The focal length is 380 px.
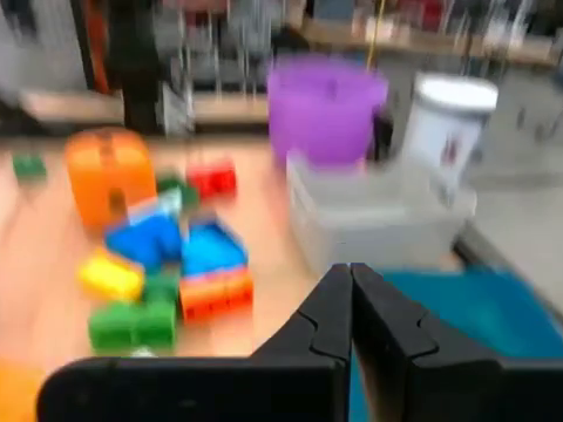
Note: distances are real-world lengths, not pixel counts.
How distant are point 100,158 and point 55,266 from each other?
11.6 centimetres

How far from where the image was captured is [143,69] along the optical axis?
55.0 centimetres

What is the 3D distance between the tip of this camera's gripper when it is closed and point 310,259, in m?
0.297

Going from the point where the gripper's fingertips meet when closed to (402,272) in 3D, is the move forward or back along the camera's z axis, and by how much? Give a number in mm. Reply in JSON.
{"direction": "forward", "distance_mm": 218}

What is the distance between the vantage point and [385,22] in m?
2.385

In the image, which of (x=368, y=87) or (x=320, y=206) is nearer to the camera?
(x=320, y=206)

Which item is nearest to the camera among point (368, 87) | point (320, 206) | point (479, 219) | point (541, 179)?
point (320, 206)

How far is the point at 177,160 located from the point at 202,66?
178.1cm

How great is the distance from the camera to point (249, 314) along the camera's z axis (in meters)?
0.358

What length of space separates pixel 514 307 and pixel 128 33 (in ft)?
1.831

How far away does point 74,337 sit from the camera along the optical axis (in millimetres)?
326

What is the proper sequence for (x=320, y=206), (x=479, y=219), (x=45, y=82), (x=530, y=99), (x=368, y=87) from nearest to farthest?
(x=320, y=206) → (x=368, y=87) → (x=479, y=219) → (x=45, y=82) → (x=530, y=99)

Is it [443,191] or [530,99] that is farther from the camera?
[530,99]

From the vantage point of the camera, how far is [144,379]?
0.116 ft

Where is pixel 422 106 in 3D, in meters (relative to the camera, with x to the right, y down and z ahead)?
(0.736, -0.546, 1.922)

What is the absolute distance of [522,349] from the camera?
0.310m

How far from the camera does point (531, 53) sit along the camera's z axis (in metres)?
2.354

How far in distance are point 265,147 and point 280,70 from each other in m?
0.134

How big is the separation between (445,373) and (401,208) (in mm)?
496

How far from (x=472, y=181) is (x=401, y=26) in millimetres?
1104

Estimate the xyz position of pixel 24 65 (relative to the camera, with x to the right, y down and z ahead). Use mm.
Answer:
(-1927, -1097, 2990)

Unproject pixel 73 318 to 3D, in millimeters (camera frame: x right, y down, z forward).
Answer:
(-180, 93, 341)

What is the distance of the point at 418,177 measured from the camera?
19.04 inches

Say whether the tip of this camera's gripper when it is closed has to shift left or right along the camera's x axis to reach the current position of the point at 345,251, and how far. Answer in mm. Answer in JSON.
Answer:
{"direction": "right", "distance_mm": 46}

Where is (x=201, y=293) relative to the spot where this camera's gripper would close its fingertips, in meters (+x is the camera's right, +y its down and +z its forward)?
(-0.088, 0.052, 0.226)

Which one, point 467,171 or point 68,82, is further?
point 68,82

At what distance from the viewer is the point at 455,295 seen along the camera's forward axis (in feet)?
1.131
